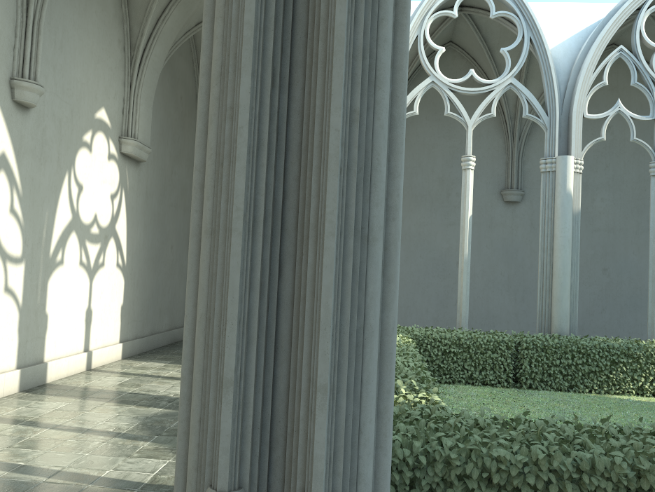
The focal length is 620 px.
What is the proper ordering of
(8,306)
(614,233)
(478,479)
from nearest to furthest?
(478,479), (8,306), (614,233)

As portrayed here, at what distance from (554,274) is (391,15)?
8937mm

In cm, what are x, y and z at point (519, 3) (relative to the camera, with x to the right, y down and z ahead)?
(353, -445, 1140)

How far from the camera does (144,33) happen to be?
36.7 feet

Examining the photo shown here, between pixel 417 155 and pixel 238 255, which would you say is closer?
pixel 238 255

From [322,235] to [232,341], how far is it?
0.61 m

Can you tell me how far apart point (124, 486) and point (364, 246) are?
132 inches

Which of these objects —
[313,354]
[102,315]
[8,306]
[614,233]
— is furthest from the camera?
[614,233]

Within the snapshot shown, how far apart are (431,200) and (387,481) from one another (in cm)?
1304

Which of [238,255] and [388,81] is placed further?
[388,81]

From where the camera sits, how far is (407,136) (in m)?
15.7

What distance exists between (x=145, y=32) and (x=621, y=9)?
8598 millimetres

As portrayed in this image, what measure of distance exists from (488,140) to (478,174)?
0.88m

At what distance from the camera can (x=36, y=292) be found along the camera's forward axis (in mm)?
8707

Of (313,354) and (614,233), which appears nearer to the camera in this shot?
(313,354)

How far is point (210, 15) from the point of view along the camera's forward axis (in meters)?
3.10

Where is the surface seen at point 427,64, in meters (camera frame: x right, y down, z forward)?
(1.85, -3.36, 11.50)

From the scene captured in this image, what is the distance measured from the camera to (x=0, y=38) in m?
7.61

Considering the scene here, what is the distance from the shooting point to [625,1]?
1143 cm

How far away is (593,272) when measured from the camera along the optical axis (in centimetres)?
1516

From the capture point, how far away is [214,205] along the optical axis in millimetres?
2930

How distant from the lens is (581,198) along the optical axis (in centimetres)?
1528

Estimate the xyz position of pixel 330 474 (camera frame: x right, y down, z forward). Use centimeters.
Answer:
(1, 98, 269)
